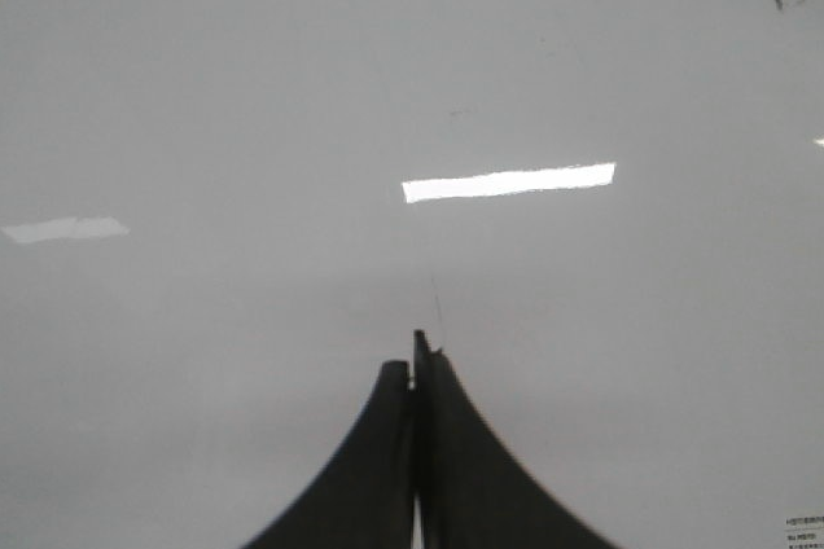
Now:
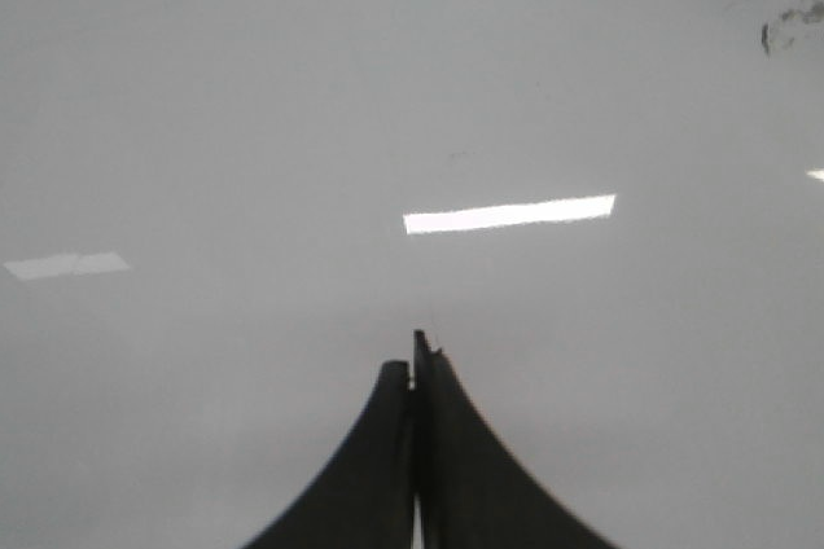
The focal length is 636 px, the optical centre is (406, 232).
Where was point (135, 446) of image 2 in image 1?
[136, 410]
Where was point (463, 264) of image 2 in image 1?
[462, 232]
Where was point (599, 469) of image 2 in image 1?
[596, 435]
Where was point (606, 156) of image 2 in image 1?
[610, 120]
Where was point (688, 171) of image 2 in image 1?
[694, 136]
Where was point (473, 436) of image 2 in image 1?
on the gripper
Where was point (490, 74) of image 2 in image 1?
[491, 35]
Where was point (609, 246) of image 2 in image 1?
[611, 213]
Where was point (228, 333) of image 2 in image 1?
[226, 300]
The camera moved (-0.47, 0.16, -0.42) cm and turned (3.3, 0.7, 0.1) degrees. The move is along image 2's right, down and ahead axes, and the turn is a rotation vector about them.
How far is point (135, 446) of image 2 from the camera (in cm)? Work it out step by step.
Same point in image 1: (136, 410)
Lens distortion: small
Corrected for the turn = (136, 410) rotated by (-3.3, -0.7, -0.1) degrees = (122, 452)
Parallax in x = 122 - 135 = -13 px
Pixels from centre = 122 - 406 = -284 px
Depth = (focal length * move right - pixels from centre * move ahead) / parallax = (636 * (-0.47) - (-284) * (-0.42)) / (-13) = (-298.92 - 119.28) / (-13) = -418.2 / (-13) = 32.2 cm
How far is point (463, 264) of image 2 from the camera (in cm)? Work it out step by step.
Same point in image 1: (462, 232)
Lens distortion: small
Corrected for the turn = (462, 232) rotated by (-3.3, -0.7, -0.1) degrees = (454, 269)
Parallax in x = 454 - 463 = -9 px, too small to triangulate
Estimated depth ~ 31.8 cm
